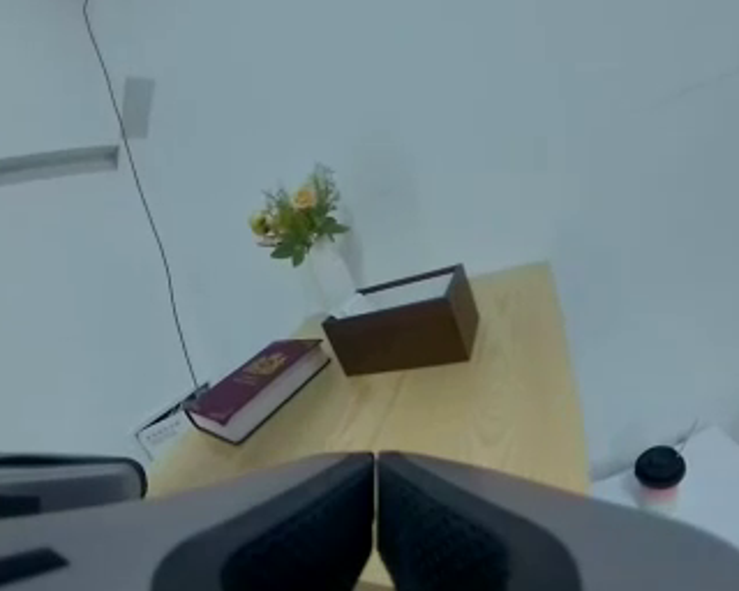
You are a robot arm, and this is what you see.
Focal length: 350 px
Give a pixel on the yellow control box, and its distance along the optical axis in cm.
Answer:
I can't tell, because I don't see any yellow control box.
Between the brown box seen at <405, 322> and the point at <502, 234>, how far is it in cm?
Answer:
33.2 cm
